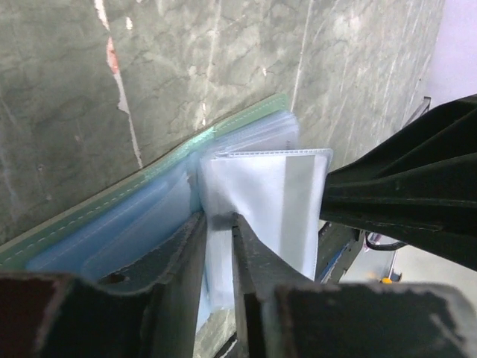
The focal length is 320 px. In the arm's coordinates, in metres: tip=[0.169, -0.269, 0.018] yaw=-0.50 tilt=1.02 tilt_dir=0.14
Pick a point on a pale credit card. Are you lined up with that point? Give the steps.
Pale credit card: pixel (273, 202)
Where the gripper would land if lowered vertically: (217, 218)
Offset right in the picture ≈ 0.014 m
Offset up in the picture ≈ 0.009 m
Picture right, in the arm's axes = (cos(yaw), sin(yaw)) = (cos(-0.50), sin(-0.50)) = (0.878, -0.479)
Picture up, in the arm's axes = (-sin(yaw), cos(yaw)) = (0.479, 0.878)
Move = offset right × picture right + offset up × picture up = 0.014 × (0.878, -0.479) + 0.009 × (0.479, 0.878) = (0.017, 0.001) m
Goal = tip + move = (0.169, -0.269) + (0.017, 0.001) = (0.186, -0.268) m
Distance to move = √(0.017² + 0.001²) = 0.017 m
Lined up (within 0.02 m)? 0.017 < 0.02, so yes
